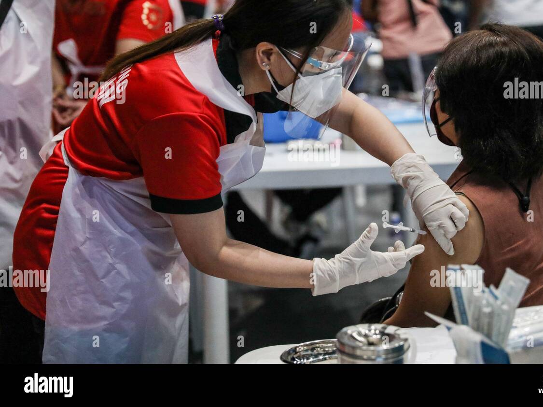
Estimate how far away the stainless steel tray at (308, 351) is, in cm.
107.3
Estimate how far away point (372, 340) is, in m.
0.919
